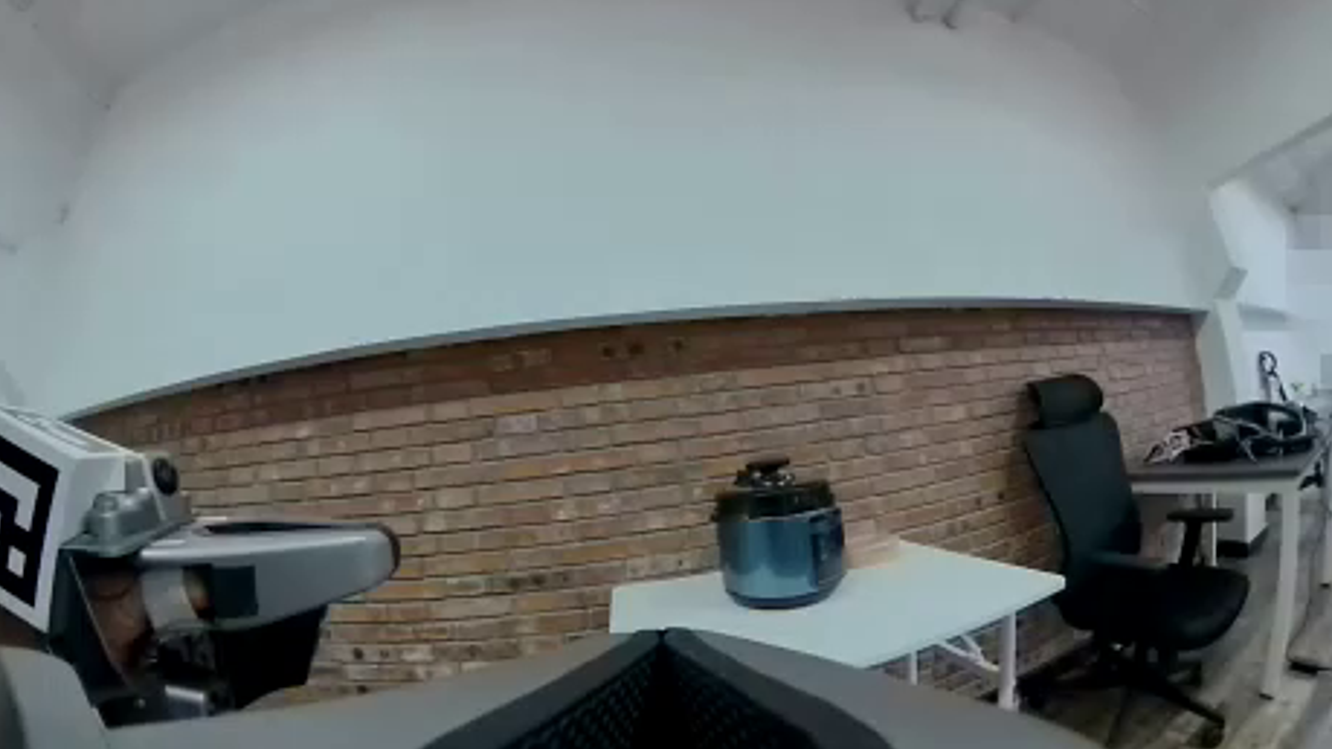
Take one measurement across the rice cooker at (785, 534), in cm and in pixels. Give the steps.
Real span ≈ 23.9 cm
Edges: (718, 534), (843, 534)
Span in pixels = 843 - 718 = 125 px
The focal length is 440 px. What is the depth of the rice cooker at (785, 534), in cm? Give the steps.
Distance = focal length * real span / span in pixels = 440 * 23.9 / 125 = 84.1 cm
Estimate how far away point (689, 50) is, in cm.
116.2
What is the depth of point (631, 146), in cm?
109.9
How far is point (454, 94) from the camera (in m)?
1.065
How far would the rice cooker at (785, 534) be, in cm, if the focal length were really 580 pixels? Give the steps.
Distance = focal length * real span / span in pixels = 580 * 23.9 / 125 = 110.9 cm
